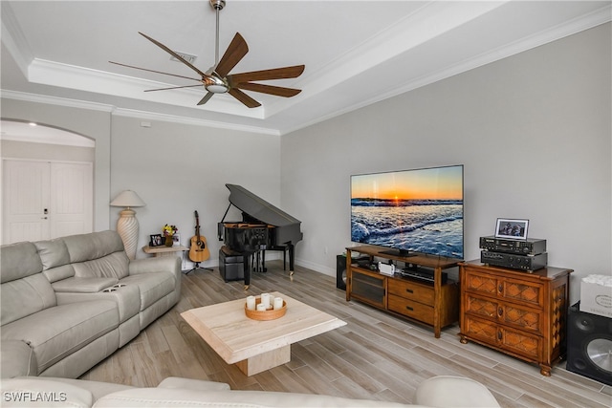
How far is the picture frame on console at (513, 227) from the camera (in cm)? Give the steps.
Edge pixels: (495, 226), (528, 230)
Actual size ≈ 29.1 cm
Size in pixels = √((528 - 495)² + (230 - 226)²) = 33 px
Focal length ≈ 320 px
Depth = focal length × actual size / size in pixels = 320 × 29.1 / 33 = 282.2 cm
